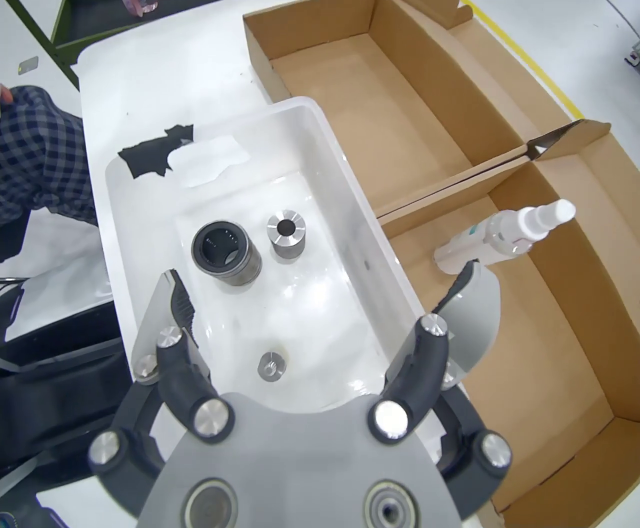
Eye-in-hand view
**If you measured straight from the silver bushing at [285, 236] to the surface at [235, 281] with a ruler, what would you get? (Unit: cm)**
6.7 centimeters

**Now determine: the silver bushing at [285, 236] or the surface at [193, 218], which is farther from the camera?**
the surface at [193, 218]

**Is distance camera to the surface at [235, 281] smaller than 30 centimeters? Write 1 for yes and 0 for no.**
1

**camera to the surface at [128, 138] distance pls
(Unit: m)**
0.325 meters

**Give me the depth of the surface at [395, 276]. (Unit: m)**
0.176 meters

